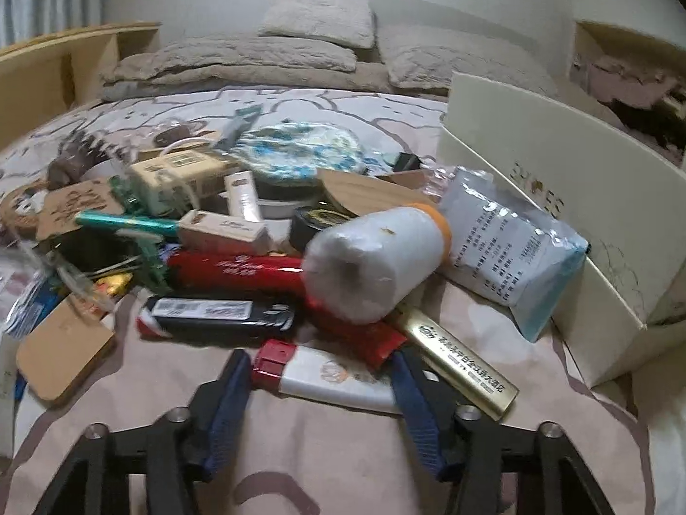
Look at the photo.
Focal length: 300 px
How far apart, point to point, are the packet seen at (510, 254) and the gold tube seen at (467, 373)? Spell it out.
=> seventy-five millimetres
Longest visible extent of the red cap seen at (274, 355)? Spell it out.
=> twenty-two millimetres
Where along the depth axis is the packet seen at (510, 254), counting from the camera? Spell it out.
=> one hundred forty-four millimetres
